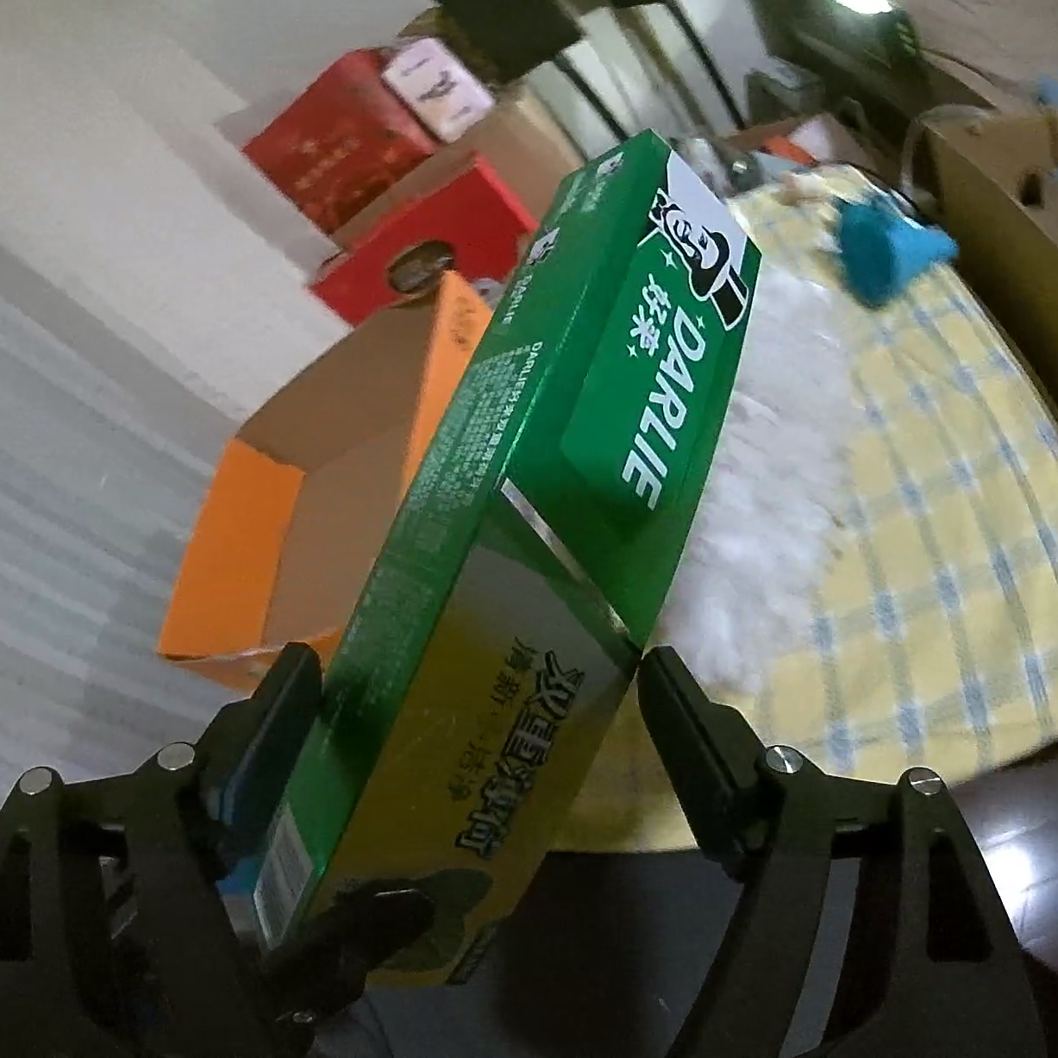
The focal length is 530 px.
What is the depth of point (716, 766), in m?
0.071
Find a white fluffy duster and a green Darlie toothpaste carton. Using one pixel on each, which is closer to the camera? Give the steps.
White fluffy duster: at (766, 526), depth ~ 16.2 cm
Green Darlie toothpaste carton: at (513, 597), depth ~ 9.3 cm
Depths: 9.3 < 16.2
Closer: green Darlie toothpaste carton
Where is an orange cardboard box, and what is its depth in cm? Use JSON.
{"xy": [311, 479], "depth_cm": 51.7}
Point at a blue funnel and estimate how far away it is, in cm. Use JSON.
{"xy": [886, 250], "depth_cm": 18.0}
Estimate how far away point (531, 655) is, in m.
0.095
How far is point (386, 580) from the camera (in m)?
0.106
